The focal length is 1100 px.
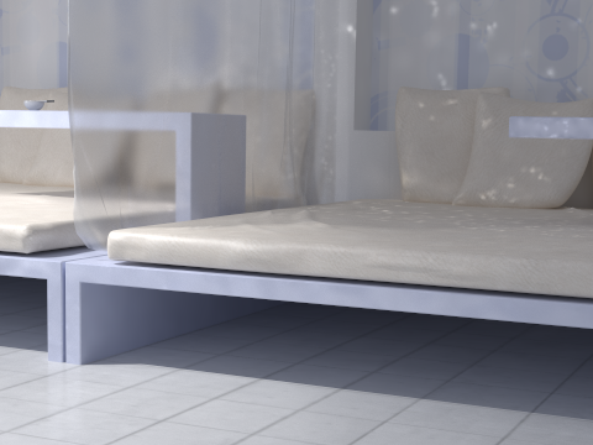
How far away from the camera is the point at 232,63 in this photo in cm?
408

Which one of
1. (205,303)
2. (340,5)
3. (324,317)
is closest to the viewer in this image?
(205,303)

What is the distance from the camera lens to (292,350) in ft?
11.4

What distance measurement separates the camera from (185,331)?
3.73 meters

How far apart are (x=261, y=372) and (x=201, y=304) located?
2.41ft

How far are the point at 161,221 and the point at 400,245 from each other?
112 centimetres

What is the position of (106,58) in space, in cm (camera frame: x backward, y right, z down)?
(-336, -58, -50)

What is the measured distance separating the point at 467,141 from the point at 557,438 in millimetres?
2304

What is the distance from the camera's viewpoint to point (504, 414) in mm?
2708

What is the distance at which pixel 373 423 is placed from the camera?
2606mm

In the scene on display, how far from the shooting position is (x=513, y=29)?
4.82m

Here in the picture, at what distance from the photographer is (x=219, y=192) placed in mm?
3968

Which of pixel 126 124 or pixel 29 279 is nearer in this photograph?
pixel 126 124

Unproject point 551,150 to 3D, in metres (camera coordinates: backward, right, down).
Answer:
(-4.38, 1.02, -0.29)

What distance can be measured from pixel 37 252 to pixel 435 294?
135 cm

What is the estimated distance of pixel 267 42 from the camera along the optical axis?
430 centimetres

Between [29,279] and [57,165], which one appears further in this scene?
[57,165]

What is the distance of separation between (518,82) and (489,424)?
8.29 feet

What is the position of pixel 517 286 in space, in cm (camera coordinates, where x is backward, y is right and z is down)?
(-264, 53, 15)

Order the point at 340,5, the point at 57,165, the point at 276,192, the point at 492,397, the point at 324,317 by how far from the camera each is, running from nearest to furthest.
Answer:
1. the point at 492,397
2. the point at 324,317
3. the point at 276,192
4. the point at 340,5
5. the point at 57,165

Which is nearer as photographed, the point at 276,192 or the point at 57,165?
the point at 276,192

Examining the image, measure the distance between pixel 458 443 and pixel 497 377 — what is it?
713 millimetres

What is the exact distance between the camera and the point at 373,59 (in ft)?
16.8
